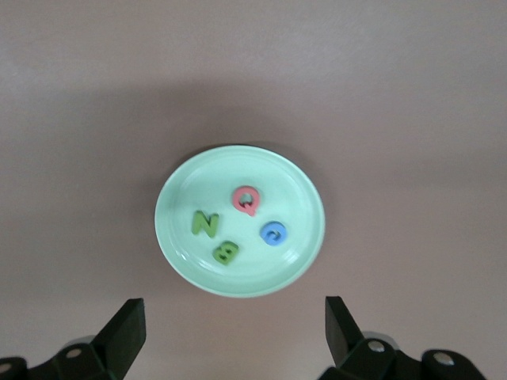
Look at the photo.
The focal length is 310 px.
- What's the offset between my fingertips and the mint green plate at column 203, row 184, per axis of my own frame, in cm?
= 4.9 to the left; 4.5 up; 20.7 forward
